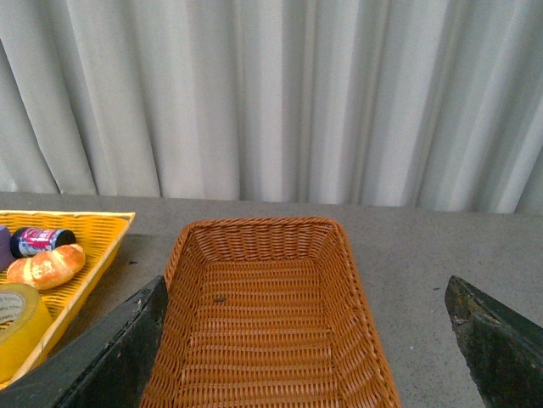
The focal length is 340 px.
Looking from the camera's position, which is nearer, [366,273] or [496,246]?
[366,273]

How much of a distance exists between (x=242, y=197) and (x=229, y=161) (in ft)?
0.316

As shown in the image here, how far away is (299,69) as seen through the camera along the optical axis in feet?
2.014

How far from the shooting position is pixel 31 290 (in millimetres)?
396

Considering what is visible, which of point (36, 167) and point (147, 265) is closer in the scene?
point (147, 265)

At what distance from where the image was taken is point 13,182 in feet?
2.457

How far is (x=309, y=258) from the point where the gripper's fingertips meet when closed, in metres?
0.441

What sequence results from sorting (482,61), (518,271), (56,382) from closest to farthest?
1. (56,382)
2. (518,271)
3. (482,61)

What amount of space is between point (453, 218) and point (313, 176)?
29.2 centimetres

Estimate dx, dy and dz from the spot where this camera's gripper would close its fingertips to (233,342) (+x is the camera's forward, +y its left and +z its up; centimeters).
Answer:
(30.0, 5.3, -13.8)

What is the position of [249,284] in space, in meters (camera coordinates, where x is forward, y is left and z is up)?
(0.483, 0.033, -0.109)

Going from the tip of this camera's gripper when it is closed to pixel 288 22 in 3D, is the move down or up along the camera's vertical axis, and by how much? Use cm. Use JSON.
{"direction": "up", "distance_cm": 32.9}

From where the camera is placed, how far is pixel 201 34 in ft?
1.823

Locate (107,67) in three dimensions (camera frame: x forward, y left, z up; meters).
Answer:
(0.581, 0.286, 0.243)

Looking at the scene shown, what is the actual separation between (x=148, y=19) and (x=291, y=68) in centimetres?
25.7

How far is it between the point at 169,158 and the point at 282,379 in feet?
1.636

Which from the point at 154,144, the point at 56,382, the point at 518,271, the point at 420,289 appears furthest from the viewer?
the point at 154,144

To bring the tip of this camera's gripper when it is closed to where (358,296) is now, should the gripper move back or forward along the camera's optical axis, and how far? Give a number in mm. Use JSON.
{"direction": "forward", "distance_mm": 294}

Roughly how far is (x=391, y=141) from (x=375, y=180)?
0.093m

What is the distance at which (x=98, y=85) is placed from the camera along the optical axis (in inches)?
23.47

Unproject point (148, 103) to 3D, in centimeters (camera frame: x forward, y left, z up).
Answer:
(65.0, 24.0, 20.2)

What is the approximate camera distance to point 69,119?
26.00 inches

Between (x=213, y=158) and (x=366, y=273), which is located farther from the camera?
(x=213, y=158)

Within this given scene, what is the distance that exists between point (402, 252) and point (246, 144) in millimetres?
363

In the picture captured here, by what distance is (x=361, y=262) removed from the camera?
54.8cm

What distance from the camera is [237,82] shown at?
629 mm

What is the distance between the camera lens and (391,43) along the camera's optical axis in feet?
1.911
